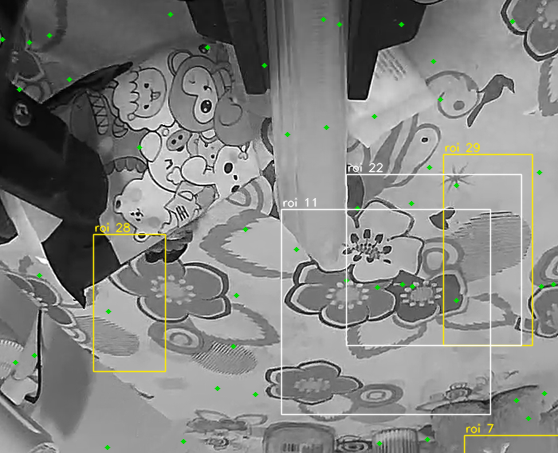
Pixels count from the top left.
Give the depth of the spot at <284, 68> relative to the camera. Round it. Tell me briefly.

10 cm, roughly.

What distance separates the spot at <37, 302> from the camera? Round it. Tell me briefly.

About 35 cm.

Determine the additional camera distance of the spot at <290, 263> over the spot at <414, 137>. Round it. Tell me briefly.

About 7 cm.

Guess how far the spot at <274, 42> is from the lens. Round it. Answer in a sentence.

It's 10 cm away.

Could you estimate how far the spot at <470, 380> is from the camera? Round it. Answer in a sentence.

The depth is 42 cm.

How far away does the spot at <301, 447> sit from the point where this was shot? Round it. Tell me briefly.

48 cm, roughly.

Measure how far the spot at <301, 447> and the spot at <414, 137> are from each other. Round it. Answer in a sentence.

That's roughly 38 cm.

